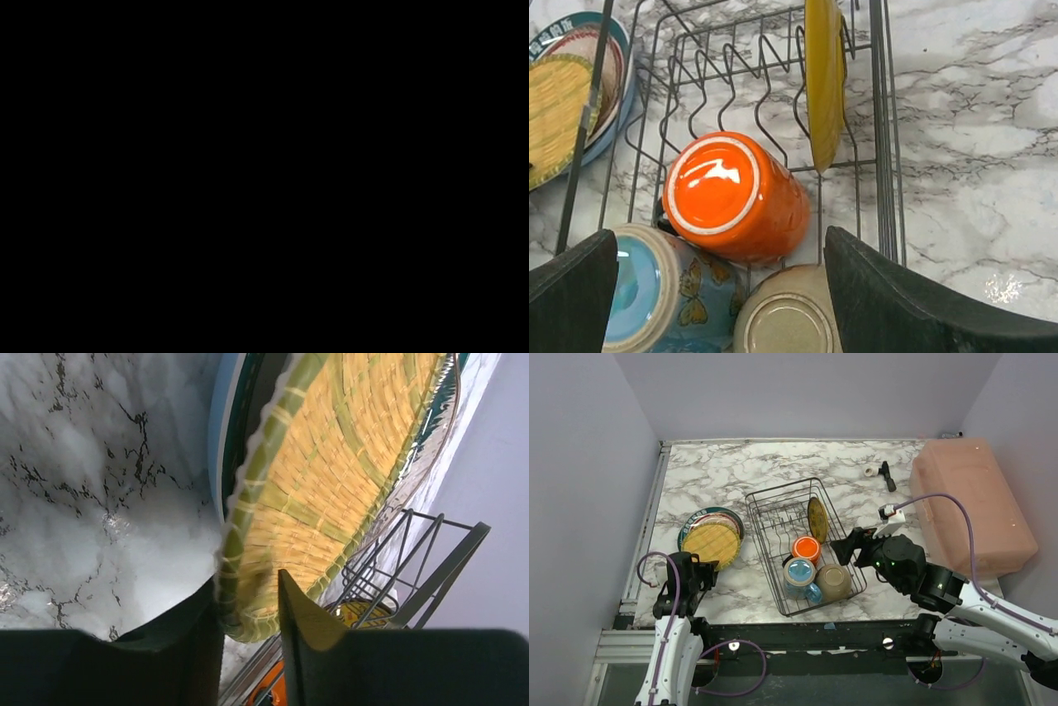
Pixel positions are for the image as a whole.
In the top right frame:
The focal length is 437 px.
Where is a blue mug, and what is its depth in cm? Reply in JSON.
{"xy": [662, 296], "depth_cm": 25.2}
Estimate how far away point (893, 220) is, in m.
0.339
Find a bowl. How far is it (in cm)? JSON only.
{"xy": [795, 345], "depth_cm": 26.2}
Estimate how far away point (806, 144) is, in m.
0.398
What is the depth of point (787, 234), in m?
0.325
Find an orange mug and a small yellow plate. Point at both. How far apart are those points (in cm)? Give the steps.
Orange mug: pixel (729, 195), depth ≈ 28.8 cm
Small yellow plate: pixel (822, 63), depth ≈ 26.6 cm
Difference in the image plane ≈ 10.0 cm
Depth difference = 28.8 − 26.6 = 2.2 cm
Straight-line distance = √(difference in the image plane² + depth difference²) = √(10.0² + 2.2²) = 10.2 cm
